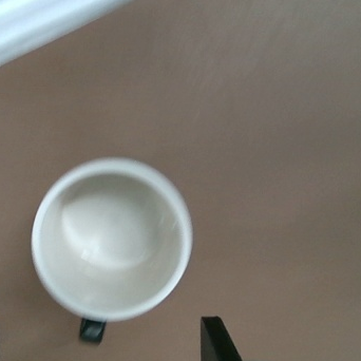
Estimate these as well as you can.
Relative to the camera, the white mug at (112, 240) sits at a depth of 31 centimeters.
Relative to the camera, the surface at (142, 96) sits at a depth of 32 centimeters.
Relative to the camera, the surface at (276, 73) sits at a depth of 33 centimeters.
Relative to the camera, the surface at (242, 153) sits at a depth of 33 centimeters.
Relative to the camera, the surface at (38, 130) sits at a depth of 31 centimeters.
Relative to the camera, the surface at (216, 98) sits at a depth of 32 centimeters.
